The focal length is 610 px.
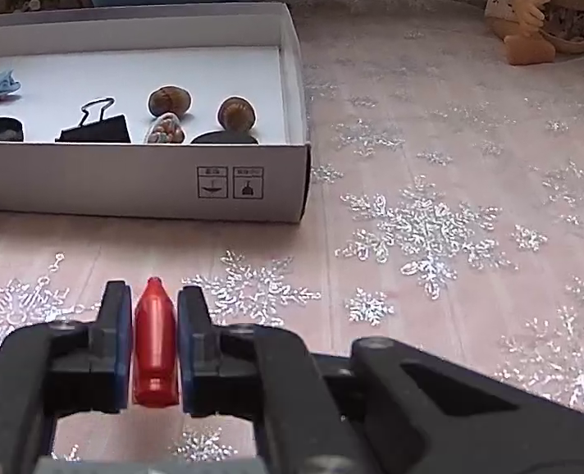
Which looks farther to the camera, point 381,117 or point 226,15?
point 226,15

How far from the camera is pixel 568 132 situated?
0.334m

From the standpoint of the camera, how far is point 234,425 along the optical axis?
173 millimetres

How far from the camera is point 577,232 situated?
0.255 metres

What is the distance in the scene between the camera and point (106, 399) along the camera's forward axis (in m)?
0.091

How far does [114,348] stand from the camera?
9.6 cm

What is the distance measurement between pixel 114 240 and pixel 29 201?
4.4 centimetres

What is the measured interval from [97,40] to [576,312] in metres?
0.372

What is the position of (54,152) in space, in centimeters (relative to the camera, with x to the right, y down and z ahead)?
(-9.5, -3.3, 23.0)

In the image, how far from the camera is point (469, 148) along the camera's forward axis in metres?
0.316

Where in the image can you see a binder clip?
(96, 125)

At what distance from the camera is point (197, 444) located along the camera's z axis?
166mm

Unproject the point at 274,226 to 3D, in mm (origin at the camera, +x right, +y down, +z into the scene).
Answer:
(-7, -4, 253)

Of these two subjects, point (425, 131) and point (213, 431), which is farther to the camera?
point (425, 131)

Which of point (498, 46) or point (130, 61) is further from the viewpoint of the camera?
point (498, 46)

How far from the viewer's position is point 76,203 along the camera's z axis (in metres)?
0.245

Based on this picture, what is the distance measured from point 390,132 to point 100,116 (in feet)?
0.532

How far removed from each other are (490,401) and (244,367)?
0.127 ft
